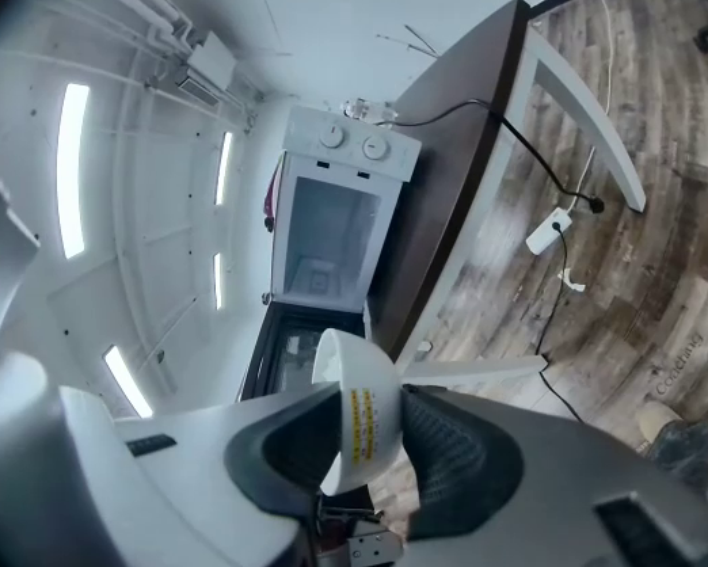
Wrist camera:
Is distance camera to the surface at <379, 196> smaller than 63 centimetres? Return a boolean.
true
closer one? the surface at <465, 295> / the bowl located at <361, 399>
the bowl located at <361, 399>
If you measured from the camera, would the surface at <465, 125> or the surface at <516, 257> be closer?
the surface at <465, 125>
Along the viewing direction, how far away is the surface at <316, 129>? In cm, please.
approx. 30.0 centimetres
Need depth of the surface at <217, 209> from the camera. In cm, please.
approx. 387.1 centimetres
